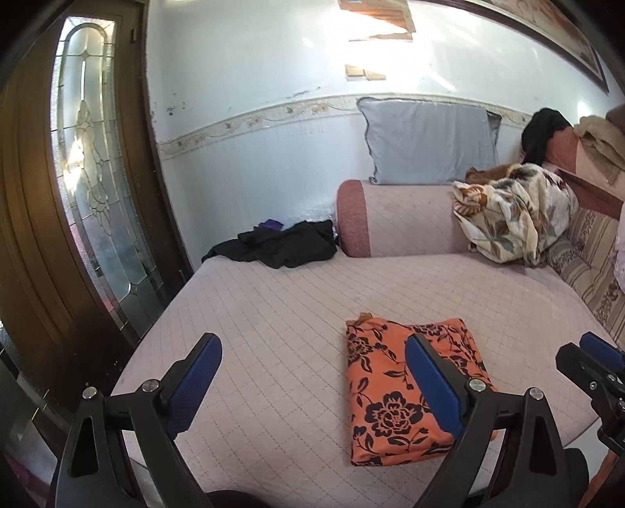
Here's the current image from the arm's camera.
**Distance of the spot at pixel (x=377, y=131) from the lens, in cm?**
around 75.6 cm

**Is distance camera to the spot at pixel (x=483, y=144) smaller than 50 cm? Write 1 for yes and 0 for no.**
0

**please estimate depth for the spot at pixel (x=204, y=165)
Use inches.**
around 38.0 in

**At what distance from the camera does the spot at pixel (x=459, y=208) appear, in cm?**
around 67.5 cm

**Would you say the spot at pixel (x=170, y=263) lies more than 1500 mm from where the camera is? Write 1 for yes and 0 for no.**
0

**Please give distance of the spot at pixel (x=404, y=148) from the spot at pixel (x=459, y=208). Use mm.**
around 296 mm

